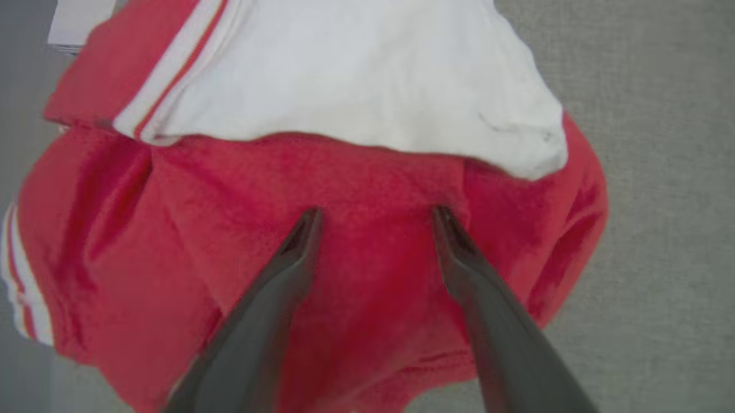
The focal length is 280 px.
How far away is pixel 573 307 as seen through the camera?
10.8 centimetres

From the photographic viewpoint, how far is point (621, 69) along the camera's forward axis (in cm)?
11.6

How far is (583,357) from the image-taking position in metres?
0.106

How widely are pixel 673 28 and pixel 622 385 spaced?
156 mm

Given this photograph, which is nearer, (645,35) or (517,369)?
(517,369)

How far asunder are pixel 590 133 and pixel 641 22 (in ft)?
0.199

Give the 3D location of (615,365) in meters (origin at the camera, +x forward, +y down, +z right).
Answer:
(0.104, 0.067, 0.097)

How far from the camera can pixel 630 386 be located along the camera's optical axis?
103 mm

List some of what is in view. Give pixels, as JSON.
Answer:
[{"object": "white sleeve", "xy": [367, 86]}]

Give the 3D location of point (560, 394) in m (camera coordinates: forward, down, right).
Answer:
(0.048, 0.036, 0.035)

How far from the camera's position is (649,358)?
103 millimetres

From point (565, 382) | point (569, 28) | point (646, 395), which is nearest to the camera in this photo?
point (565, 382)

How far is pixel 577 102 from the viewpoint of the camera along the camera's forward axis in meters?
0.117

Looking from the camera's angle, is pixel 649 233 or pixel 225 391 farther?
pixel 649 233

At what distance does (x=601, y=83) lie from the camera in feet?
0.382

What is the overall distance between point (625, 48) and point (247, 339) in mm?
179

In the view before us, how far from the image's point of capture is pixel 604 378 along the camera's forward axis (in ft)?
0.342
